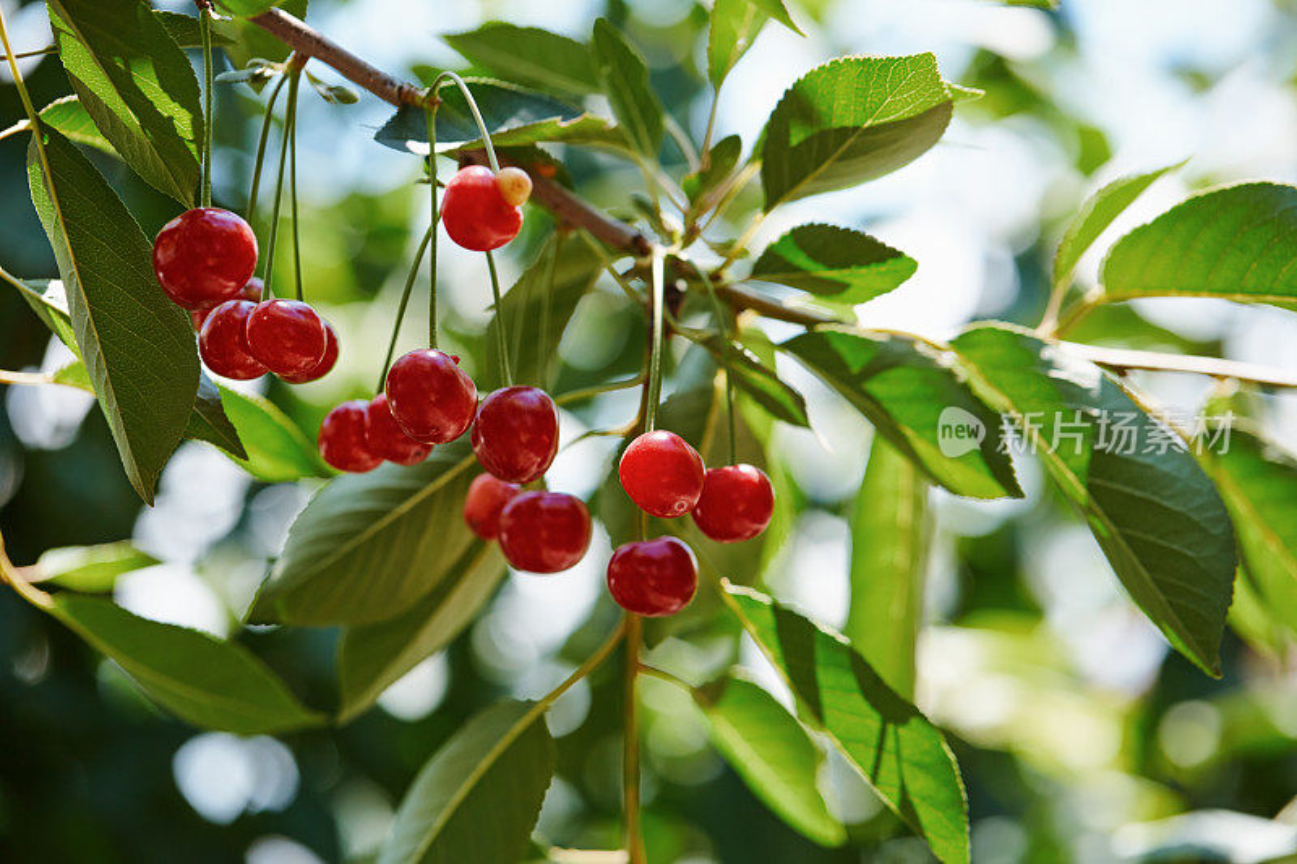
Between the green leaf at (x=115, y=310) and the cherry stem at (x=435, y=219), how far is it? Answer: Roughly 6.1 centimetres.
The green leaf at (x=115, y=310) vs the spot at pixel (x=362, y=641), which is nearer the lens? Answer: The green leaf at (x=115, y=310).
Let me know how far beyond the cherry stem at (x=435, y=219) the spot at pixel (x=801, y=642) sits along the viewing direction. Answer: Roughly 5.5 centimetres.
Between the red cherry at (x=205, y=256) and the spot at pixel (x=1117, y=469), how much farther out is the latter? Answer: Roughly 6.1 centimetres.
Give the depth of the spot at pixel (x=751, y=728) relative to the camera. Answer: Roughly 44.4 centimetres.
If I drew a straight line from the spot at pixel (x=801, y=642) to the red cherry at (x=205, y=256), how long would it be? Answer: Roughly 15.7 centimetres.
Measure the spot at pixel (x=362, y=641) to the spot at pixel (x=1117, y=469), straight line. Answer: Roughly 18.5 centimetres.
